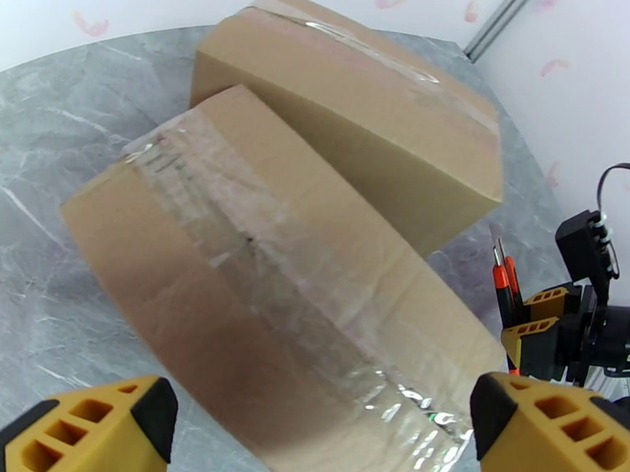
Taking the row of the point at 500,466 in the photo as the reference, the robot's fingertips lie above it.
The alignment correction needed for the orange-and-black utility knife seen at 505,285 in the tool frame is 16 centimeters right and 10 centimeters down.
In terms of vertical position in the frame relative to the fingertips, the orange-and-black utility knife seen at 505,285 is further up.
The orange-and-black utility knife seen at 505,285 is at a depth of 29 centimeters.
